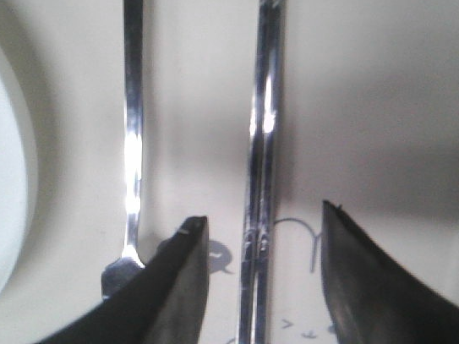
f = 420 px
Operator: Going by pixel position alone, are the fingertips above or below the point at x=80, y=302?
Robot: above
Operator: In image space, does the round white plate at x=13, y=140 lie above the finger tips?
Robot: yes
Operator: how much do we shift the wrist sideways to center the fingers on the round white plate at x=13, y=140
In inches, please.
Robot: 3.9in left
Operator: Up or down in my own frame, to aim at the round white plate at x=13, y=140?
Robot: up
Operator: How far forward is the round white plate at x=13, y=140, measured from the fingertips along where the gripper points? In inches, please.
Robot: approximately 2.0in
